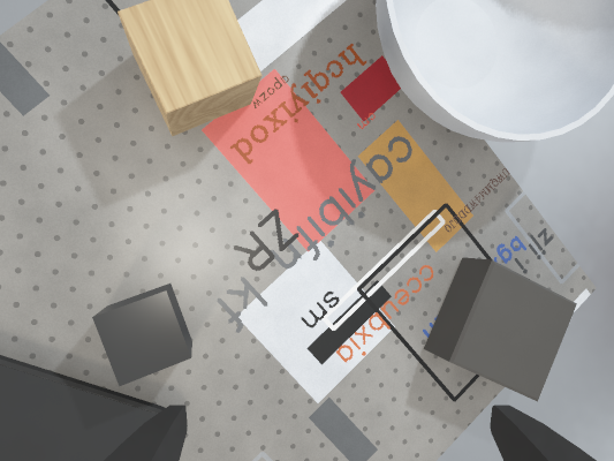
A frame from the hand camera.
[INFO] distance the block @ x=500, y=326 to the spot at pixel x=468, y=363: 2.7 cm
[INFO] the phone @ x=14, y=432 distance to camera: 20.9 cm
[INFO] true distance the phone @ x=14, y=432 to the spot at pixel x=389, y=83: 26.8 cm
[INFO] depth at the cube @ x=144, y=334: 20.0 cm
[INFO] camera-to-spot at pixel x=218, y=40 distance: 19.7 cm
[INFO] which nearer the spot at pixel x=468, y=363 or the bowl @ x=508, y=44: the spot at pixel x=468, y=363
